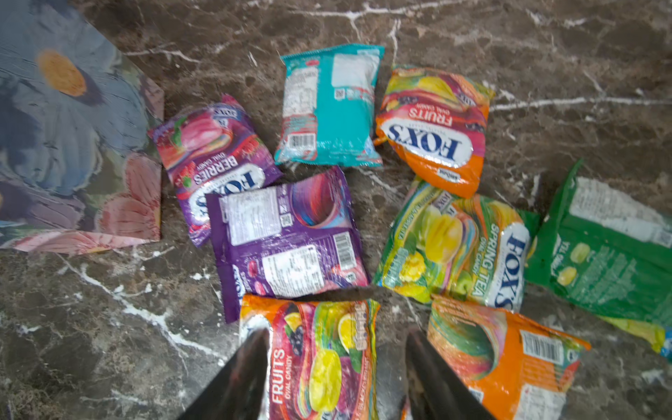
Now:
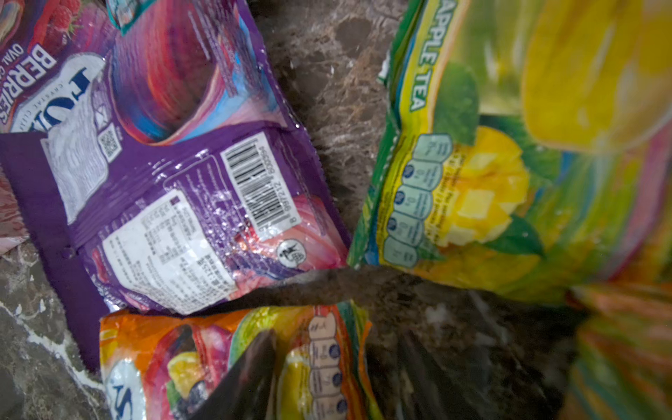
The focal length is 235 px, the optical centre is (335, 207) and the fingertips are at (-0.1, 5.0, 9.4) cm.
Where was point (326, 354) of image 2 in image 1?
[362, 316]
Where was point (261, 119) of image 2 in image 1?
[348, 226]
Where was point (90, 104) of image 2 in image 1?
[275, 200]
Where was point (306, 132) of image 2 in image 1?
[358, 232]
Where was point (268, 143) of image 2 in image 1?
[349, 235]
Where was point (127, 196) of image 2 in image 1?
[287, 242]
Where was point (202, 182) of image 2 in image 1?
[324, 244]
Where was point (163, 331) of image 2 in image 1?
[279, 304]
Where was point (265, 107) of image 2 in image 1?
[349, 222]
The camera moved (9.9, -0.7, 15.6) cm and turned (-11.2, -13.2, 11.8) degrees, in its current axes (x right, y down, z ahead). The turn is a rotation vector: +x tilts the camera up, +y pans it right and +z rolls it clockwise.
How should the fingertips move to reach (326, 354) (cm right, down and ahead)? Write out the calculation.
Same point in image 1: (362, 316)
Lens distortion: small
With the camera's turn undone = (362, 316) rotated by (11.2, 13.2, -11.8) degrees = (433, 256)
Shift in x = 433 - 326 = 107 px
Pixels from centre = 433 - 335 = 98 px
Depth = (focal length × move right - pixels from centre × move ahead) / shift = (235 × 9.9 - 98 × 15.6) / 107 = (2326.5 - 1528.8) / 107 = 797.7 / 107 = 7.5 cm
Right of the camera ≈ -0.3 cm
Down from the camera ≈ 4.4 cm
From the fingertips = (right, down, depth) - fingertips = (-0.3, 4.4, 7.5) - (-0.1, 5.0, 9.4) = (-0.2, -0.6, -1.9) cm
Would closing now pinch that exact spot? maybe
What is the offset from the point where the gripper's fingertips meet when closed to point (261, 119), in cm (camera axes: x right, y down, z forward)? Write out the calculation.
Same point in image 1: (348, 226)
Lens distortion: small
With the camera's turn undone = (348, 226) rotated by (11.2, 13.2, -11.8) degrees = (403, 171)
Shift in x = 403 - 261 = 142 px
Pixels from centre = 403 - 335 = 68 px
Depth = (focal length × move right - pixels from centre × move ahead) / shift = (235 × 9.9 - 68 × 15.6) / 142 = (2326.5 - 1060.8) / 142 = 1265.7 / 142 = 8.9 cm
Right of the camera = (x - centre x) × depth / focal length = (261 - 335) × 8.9 / 235 = -2.8 cm
Down from the camera = (y - centre y) × depth / focal length = (119 - 207) × 8.9 / 235 = -3.3 cm
From the fingertips = (right, down, depth) - fingertips = (-2.8, -3.3, 8.9) - (-0.1, 5.0, 9.4) = (-2.7, -8.3, -0.5) cm
Would closing now pinch that exact spot? no
